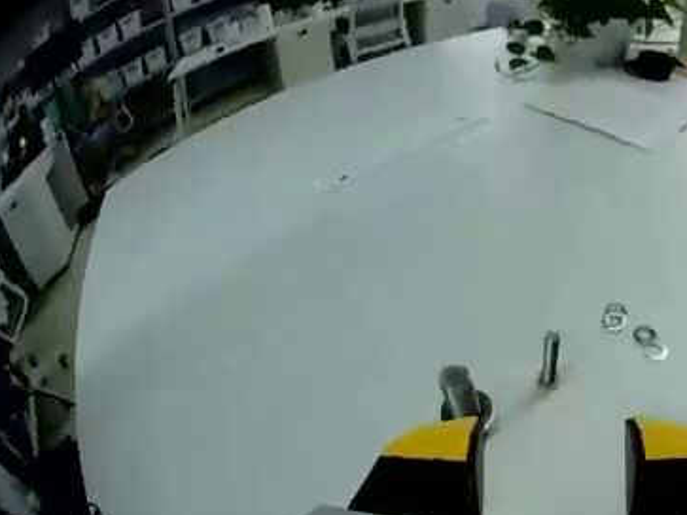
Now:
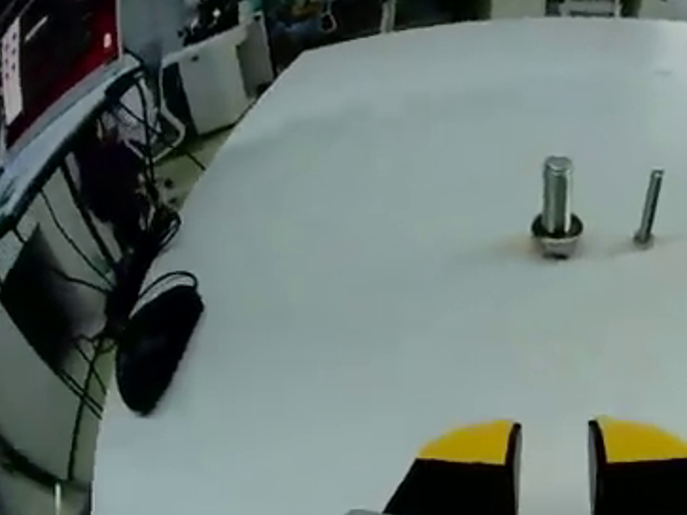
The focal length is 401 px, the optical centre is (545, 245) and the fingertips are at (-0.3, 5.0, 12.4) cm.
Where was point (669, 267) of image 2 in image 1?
[581, 404]
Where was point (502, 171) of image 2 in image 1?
[367, 331]
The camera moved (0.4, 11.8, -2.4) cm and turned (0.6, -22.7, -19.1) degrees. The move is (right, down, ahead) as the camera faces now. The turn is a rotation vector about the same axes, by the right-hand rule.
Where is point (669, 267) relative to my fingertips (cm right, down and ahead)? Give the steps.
Match in image 1: (581, 404)
Lens distortion: small
Corrected for the turn = (581, 404) rotated by (-0.6, 22.7, 19.1) degrees = (689, 455)
Parallax in y = 455 - 267 = 188 px
Pixels from centre = 455 - 245 = 210 px
Depth = (focal length * move down - pixels from centre * move ahead) / parallax = (401 * 11.8 - 210 * (-2.4)) / 188 = (4731.8 - (-504)) / 188 = 5235.8 / 188 = 27.9 cm
Right of the camera ~ 8.9 cm
Down from the camera ~ 1.6 cm
Offset = (right, down, depth) - fingertips = (8.9, 1.6, 27.9) - (-0.3, 5.0, 12.4) = (9.2, -3.4, 15.5) cm
Is that point where the fingertips would close? no
